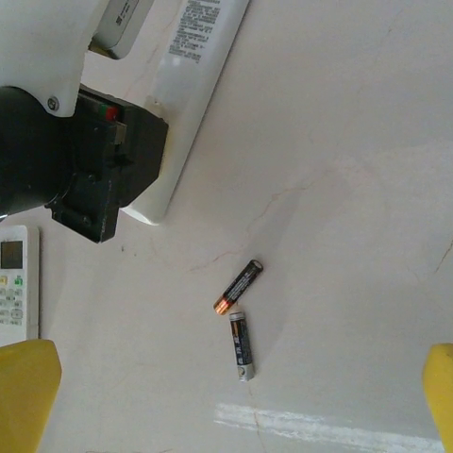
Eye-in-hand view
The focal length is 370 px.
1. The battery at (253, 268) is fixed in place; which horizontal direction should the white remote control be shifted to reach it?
right
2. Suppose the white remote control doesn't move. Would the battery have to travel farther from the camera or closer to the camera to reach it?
farther
